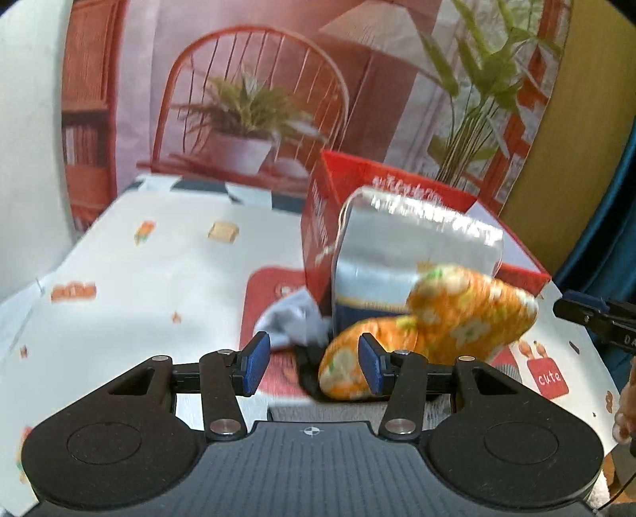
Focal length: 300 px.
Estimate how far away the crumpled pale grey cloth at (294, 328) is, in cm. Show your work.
Physical span ≈ 4.7 cm
Edge pixels: (273, 303), (308, 346)
Span in the image = √((308 - 273)² + (346 - 303)²) = 55 px
Distance = focal length · physical span / span in the image = 300 · 4.7 / 55 = 25.6 cm
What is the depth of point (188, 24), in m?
0.406
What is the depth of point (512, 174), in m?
0.612
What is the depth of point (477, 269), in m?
0.246
